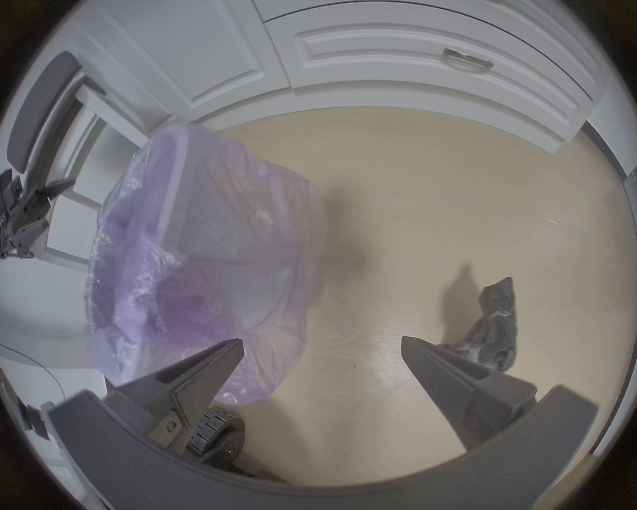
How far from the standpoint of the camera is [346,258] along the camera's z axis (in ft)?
0.93

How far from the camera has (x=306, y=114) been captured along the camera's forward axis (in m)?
0.40

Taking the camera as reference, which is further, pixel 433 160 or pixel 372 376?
pixel 433 160

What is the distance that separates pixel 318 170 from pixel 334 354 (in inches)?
13.73

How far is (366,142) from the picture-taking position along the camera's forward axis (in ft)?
1.07

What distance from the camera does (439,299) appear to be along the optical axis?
230 millimetres

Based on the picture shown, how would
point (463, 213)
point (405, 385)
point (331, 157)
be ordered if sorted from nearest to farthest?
1. point (405, 385)
2. point (463, 213)
3. point (331, 157)

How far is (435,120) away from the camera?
300mm

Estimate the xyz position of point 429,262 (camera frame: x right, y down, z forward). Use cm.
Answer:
(17.9, 1.2, 24.7)

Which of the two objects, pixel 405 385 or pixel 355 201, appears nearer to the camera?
pixel 405 385

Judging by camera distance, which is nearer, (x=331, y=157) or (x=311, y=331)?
(x=311, y=331)

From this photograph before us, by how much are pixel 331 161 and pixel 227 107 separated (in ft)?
1.33

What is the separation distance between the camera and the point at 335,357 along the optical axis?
250 millimetres

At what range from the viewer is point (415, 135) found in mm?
303

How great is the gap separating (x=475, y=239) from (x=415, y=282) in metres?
0.14

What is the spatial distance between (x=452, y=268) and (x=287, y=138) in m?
0.46

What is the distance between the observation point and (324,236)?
0.999ft

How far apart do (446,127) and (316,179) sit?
1.129 ft

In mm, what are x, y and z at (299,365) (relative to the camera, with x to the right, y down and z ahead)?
(-31, 184, 259)

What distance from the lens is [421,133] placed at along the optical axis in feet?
0.99

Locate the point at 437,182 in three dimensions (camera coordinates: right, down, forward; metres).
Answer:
(0.225, -0.137, 0.270)

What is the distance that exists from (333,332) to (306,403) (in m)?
0.14

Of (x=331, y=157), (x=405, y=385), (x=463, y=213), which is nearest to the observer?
(x=405, y=385)
